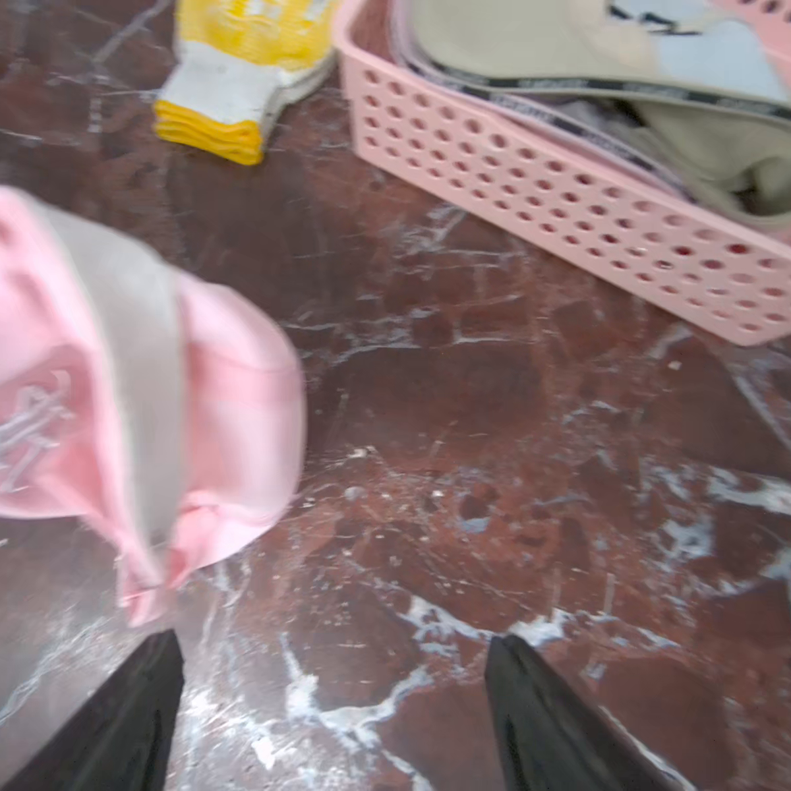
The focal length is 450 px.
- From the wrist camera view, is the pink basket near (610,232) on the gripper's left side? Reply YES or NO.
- NO
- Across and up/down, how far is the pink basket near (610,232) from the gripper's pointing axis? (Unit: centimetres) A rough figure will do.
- 15 centimetres right, then 6 centimetres up.
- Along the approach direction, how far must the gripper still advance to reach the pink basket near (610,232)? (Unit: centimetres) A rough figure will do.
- 19 centimetres forward.
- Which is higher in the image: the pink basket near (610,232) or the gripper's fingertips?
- The pink basket near (610,232).
